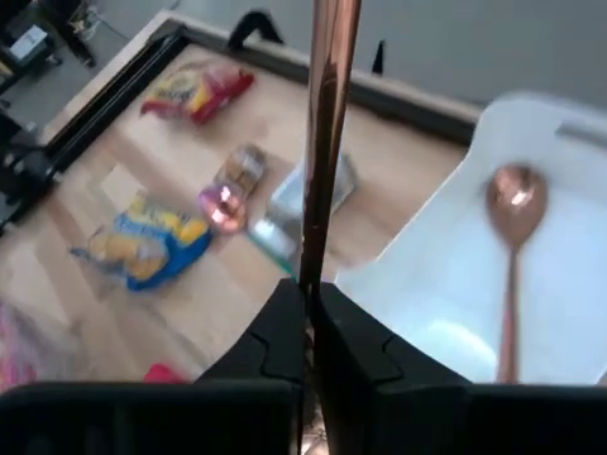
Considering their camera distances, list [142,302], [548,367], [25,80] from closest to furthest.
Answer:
[548,367]
[142,302]
[25,80]

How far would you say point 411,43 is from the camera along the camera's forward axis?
1.758 meters

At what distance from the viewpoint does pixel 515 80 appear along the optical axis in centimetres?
146.6

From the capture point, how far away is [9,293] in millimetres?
536

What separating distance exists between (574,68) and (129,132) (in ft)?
4.717

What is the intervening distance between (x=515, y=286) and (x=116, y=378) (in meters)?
0.369

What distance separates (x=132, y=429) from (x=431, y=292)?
31.6cm

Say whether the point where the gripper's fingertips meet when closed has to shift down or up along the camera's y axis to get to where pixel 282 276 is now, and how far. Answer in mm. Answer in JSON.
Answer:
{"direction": "down", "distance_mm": 27}

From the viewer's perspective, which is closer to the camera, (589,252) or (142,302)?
(589,252)

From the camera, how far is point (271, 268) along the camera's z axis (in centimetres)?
39.6

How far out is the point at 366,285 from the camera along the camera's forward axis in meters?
0.300

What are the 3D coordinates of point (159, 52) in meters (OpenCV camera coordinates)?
(-0.243, -0.296, 0.676)

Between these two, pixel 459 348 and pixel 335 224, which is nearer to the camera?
pixel 459 348

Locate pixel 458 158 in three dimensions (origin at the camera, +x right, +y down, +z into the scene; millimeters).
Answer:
(138, -62, 382)

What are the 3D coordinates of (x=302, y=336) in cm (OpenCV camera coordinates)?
(0.0, 2.0, 7.3)

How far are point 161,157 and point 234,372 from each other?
54.2cm

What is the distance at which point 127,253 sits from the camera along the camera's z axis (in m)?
0.403

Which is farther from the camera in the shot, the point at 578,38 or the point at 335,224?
the point at 578,38

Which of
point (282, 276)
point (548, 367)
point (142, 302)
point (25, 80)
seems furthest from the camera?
point (25, 80)

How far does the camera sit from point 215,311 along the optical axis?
396 mm

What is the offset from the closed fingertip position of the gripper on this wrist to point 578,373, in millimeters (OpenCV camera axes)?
(169, 72, 158)

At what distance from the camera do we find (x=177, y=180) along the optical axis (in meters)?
0.517

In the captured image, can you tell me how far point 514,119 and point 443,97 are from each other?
0.413 feet

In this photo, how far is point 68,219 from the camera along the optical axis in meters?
0.567

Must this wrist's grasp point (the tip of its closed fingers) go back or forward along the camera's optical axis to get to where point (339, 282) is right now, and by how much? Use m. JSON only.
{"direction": "forward", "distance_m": 0.166}

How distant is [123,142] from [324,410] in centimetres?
62.0

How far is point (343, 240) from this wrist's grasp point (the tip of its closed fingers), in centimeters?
27.6
